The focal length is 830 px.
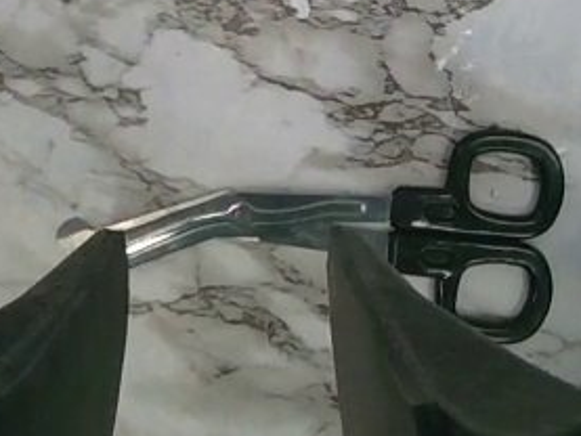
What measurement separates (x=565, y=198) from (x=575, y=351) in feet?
0.151

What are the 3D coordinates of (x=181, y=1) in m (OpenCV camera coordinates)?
(-0.032, -0.063, 0.234)

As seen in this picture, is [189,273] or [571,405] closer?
[571,405]

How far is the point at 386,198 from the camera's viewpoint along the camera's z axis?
0.241m

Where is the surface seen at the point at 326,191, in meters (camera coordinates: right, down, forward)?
(0.010, -0.008, 0.243)

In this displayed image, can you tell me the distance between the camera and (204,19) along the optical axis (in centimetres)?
23.5

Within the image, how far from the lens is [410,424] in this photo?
0.066m

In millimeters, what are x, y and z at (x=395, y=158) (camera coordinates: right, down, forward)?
(30, -18, 241)

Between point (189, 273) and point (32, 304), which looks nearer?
point (32, 304)

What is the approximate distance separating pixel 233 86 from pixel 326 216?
47mm

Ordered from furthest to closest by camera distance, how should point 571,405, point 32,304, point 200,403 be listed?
point 200,403
point 32,304
point 571,405

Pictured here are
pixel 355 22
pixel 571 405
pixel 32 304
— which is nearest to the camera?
pixel 571 405

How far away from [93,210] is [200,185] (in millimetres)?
34

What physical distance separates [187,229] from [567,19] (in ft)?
0.410

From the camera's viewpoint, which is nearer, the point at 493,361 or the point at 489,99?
the point at 493,361

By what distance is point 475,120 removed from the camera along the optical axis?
23.7cm

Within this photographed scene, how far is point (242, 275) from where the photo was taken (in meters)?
0.250

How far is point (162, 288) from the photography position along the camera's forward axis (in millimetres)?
251

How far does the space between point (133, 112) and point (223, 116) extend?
0.027 metres

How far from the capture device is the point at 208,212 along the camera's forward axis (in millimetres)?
245

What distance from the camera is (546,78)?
0.234 meters

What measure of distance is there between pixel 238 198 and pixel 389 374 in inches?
6.33

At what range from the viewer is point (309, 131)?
240 millimetres
